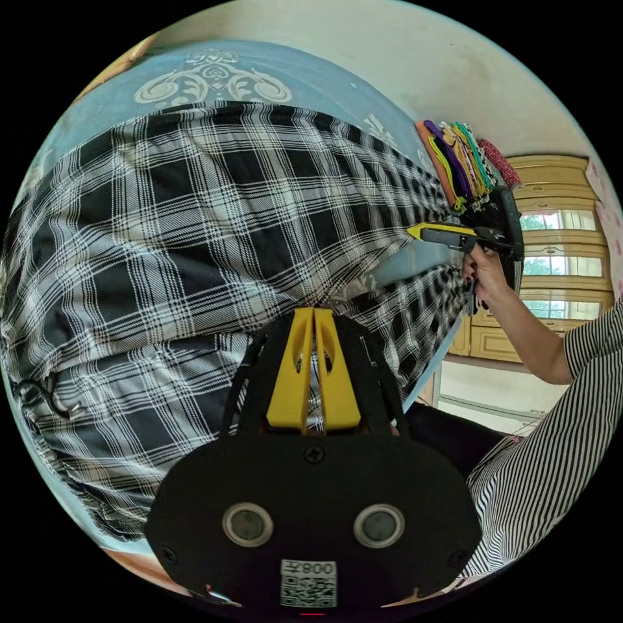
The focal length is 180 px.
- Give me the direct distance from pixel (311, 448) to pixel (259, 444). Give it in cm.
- 1.7 cm
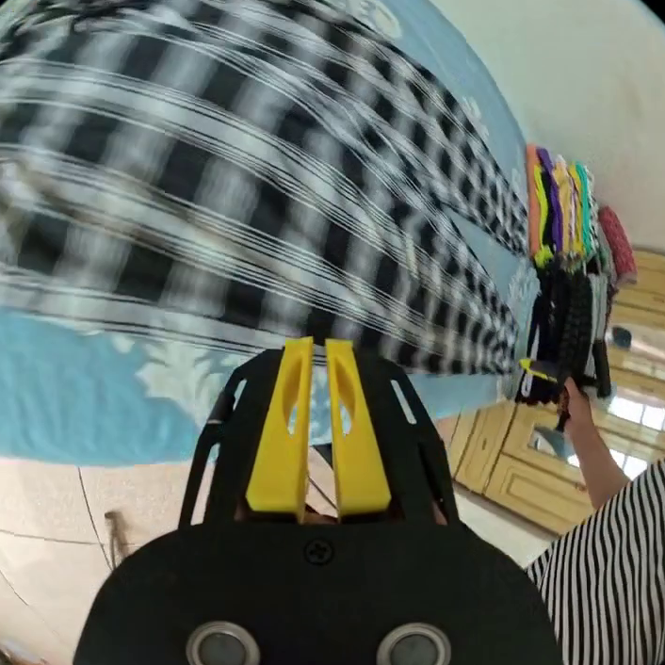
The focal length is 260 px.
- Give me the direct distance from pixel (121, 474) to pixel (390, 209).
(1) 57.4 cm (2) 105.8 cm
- (2)
